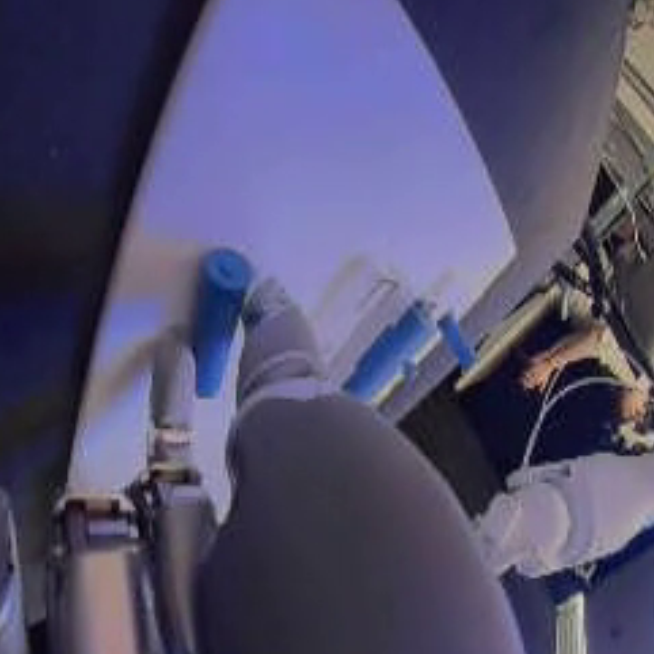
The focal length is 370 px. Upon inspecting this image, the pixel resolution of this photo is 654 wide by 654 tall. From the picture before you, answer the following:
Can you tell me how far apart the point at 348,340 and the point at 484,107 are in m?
0.111

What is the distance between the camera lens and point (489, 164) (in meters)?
0.194

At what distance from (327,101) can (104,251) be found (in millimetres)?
69

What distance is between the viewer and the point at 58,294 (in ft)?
0.267

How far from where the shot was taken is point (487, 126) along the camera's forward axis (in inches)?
6.51

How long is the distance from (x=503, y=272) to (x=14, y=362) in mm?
441

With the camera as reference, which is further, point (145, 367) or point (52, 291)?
point (145, 367)

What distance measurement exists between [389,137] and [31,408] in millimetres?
144

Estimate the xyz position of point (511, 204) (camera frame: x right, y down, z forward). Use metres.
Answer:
(0.137, -0.077, 0.263)

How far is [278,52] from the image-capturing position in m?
0.083

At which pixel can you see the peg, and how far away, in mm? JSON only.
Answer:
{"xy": [221, 310], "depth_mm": 111}

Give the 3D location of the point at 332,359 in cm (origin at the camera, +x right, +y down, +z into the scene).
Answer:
(0.3, 1.4, 19.9)

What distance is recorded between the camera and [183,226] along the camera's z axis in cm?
9.6

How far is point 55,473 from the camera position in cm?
12.1

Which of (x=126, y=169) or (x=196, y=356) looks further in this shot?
(x=196, y=356)

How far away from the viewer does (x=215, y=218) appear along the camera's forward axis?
102 mm

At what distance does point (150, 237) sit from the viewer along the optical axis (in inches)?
3.55

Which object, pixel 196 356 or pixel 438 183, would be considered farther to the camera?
pixel 438 183
